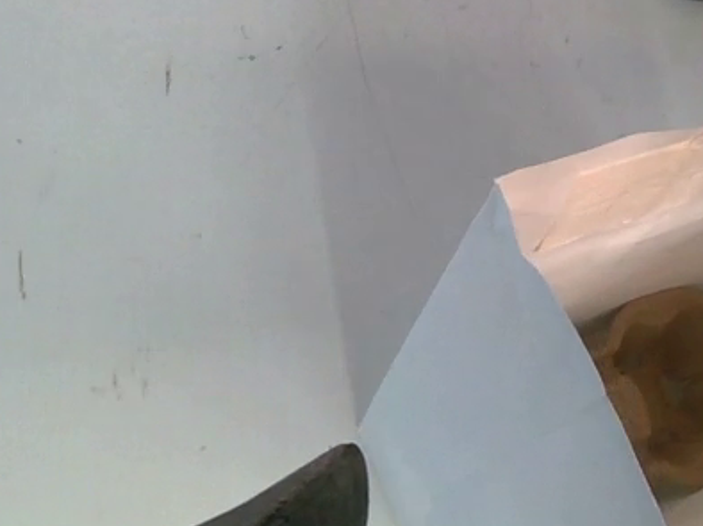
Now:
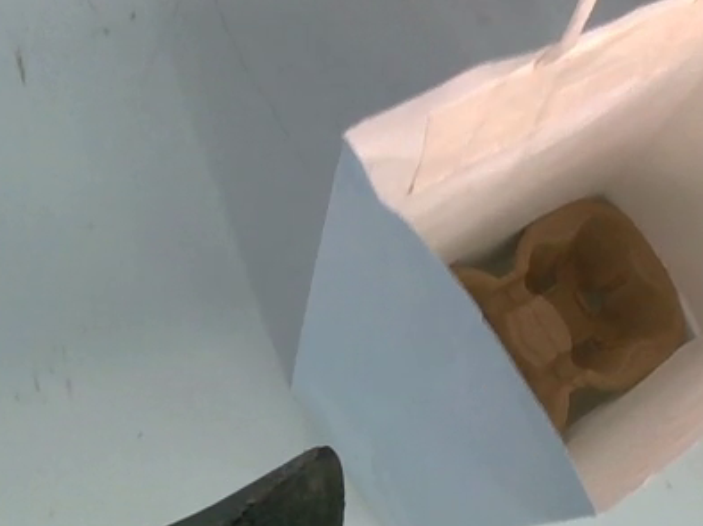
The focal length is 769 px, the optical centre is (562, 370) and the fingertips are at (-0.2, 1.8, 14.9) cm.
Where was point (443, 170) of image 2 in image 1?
[574, 232]
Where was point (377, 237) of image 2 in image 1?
[506, 284]
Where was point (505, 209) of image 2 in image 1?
[615, 282]
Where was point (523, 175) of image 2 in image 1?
[642, 251]
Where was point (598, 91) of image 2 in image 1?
out of view
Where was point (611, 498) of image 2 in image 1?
out of view
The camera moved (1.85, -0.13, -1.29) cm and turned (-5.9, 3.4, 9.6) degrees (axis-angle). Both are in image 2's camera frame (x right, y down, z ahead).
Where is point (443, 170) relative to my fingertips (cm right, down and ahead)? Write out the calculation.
Same point in image 1: (574, 232)
Lens distortion: small
Corrected for the turn = (574, 232) rotated by (5.9, -3.4, -9.6) degrees = (498, 152)
Disparity in x = 498 - 443 = 55 px
Pixels from centre = 498 - 562 = -64 px
Depth = (focal length × move right - pixels from centre × move ahead) / disparity = (769 × 1.85 - (-64) × (-1.29)) / 55 = (1422.65 - 82.56) / 55 = 1340.09 / 55 = 24.4 cm
Right of the camera = (x - centre x) × depth / focal length = (443 - 562) × 24.4 / 769 = -3.8 cm
Down from the camera = (y - centre y) × depth / focal length = (170 - 370) × 24.4 / 769 = -6.3 cm
From the fingertips = (right, down, depth) - fingertips = (-3.8, -6.3, 24.4) - (-0.2, 1.8, 14.9) = (-3.6, -8.1, 9.5) cm
Is that point where the fingertips would close? no
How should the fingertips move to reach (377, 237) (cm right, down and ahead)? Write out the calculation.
Same point in image 1: (506, 284)
Lens distortion: small
Corrected for the turn = (506, 284) rotated by (5.9, -3.4, -9.6) degrees = (438, 217)
Disparity in x = 438 - 377 = 61 px
Pixels from centre = 438 - 562 = -124 px
Depth = (focal length × move right - pixels from centre × move ahead) / disparity = (769 × 1.85 - (-124) × (-1.29)) / 61 = (1422.65 - 159.96) / 61 = 1262.69 / 61 = 20.7 cm
Right of the camera = (x - centre x) × depth / focal length = (377 - 562) × 20.7 / 769 = -5.0 cm
Down from the camera = (y - centre y) × depth / focal length = (237 - 370) × 20.7 / 769 = -3.6 cm
From the fingertips = (right, down, depth) - fingertips = (-5.0, -3.6, 20.7) - (-0.2, 1.8, 14.9) = (-4.8, -5.4, 5.8) cm
Is that point where the fingertips would close? no
